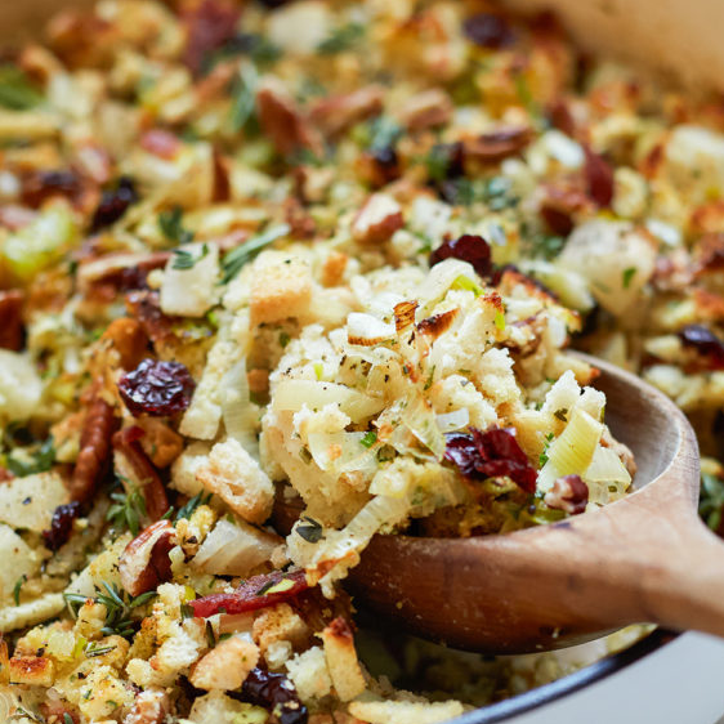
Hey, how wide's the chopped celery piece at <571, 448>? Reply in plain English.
Best guess: 1 centimetre.
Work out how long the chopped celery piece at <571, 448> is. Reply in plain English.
I'd put the chopped celery piece at <571, 448> at 2 centimetres.
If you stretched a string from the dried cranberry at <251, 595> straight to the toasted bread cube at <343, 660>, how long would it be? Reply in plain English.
Roughly 3 centimetres in a straight line.
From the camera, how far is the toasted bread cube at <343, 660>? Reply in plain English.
Its depth is about 41 centimetres.
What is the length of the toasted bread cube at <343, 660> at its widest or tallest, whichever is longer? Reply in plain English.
About 2 centimetres.
